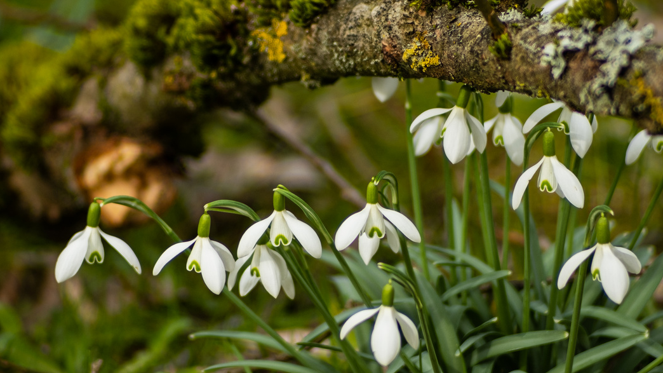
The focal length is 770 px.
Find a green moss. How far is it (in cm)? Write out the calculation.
Pixel: (594, 10)
Endpoints: (552, 18), (636, 8)
Size in the image = √((636 - 552)² + (18 - 8)²) = 85 px
Real size ≈ 3.3 cm
Depth = focal length · real size / size in the image = 770 · 3.3 / 85 = 29.9 cm
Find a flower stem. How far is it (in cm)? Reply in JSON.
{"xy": [654, 199], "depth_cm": 34.1}
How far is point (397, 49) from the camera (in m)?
0.357
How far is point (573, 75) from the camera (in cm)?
29.2
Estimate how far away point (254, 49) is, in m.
0.428
